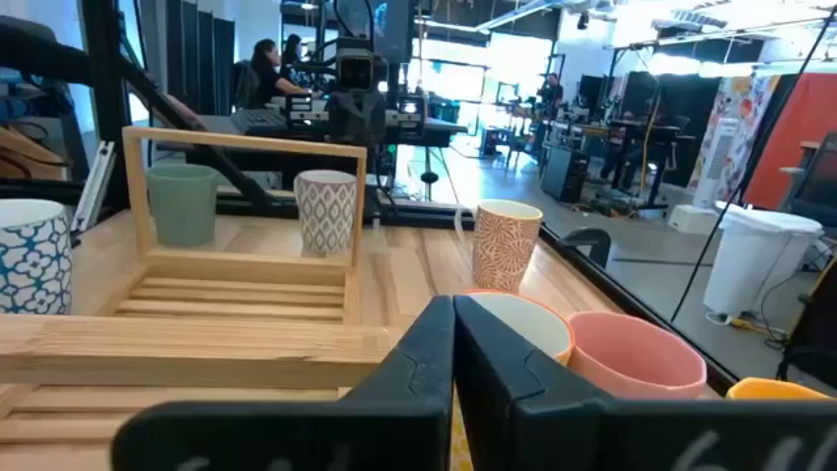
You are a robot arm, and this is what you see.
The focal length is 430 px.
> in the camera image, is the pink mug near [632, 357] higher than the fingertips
No.
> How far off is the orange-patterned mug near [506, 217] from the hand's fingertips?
43.5 cm.
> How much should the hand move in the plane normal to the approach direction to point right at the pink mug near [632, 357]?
15.1 cm to the right, 14.0 cm down.
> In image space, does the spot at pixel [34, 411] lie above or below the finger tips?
Below.
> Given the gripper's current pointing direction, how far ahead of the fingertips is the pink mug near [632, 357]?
16.9 cm.
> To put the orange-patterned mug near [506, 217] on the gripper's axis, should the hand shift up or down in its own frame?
Down.
